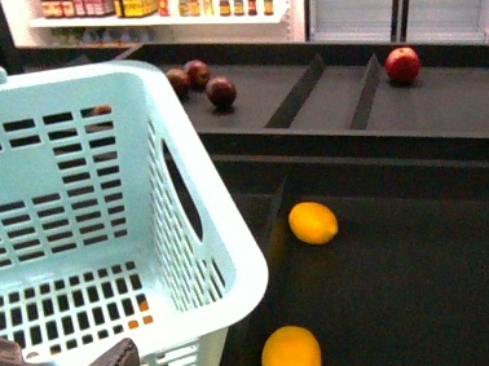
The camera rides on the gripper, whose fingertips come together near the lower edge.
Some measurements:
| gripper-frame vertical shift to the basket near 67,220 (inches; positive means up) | -6.0 |
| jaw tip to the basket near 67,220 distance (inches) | 17.7 |
